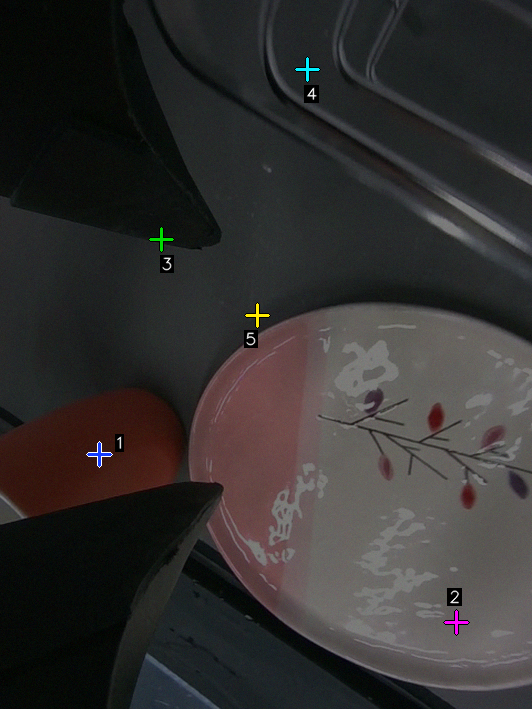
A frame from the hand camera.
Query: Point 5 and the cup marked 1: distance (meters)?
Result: My estimate is 0.096 m.
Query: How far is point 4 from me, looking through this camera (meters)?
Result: 0.157 m, roughly.
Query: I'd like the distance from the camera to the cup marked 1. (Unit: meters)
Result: It's roughly 0.195 m from the lens.
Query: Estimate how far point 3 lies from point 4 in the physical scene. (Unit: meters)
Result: ~0.084 m
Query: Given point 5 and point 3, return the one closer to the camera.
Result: Point 3, it seems.
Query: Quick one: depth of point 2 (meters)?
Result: About 0.214 m.
